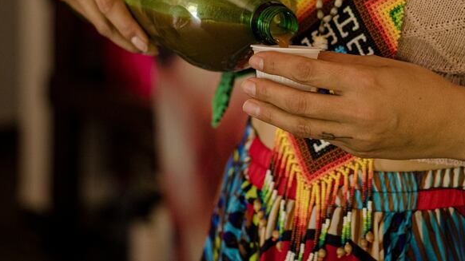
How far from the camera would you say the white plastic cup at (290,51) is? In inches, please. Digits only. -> 25.6
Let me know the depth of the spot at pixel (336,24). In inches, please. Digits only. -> 30.3
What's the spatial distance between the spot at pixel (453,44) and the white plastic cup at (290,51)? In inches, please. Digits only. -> 6.5
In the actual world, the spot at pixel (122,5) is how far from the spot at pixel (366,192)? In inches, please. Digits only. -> 10.6
